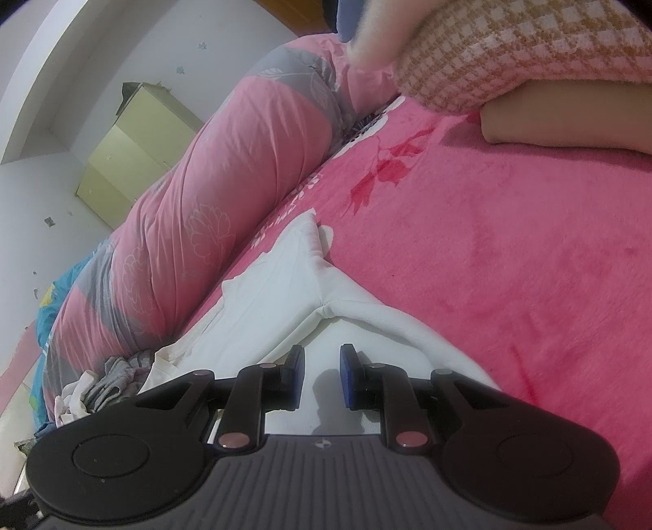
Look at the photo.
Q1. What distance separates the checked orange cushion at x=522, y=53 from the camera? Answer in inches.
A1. approximately 3.5 inches

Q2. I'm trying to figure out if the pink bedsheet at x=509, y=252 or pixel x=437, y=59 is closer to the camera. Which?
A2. the pink bedsheet at x=509, y=252

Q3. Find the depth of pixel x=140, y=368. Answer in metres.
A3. approximately 0.506 metres

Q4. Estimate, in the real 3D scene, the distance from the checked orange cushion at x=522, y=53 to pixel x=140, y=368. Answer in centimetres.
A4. approximately 67.8 centimetres

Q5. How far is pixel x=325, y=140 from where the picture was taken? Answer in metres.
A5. approximately 0.550 metres

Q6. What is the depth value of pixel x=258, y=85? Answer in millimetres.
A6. approximately 492 millimetres

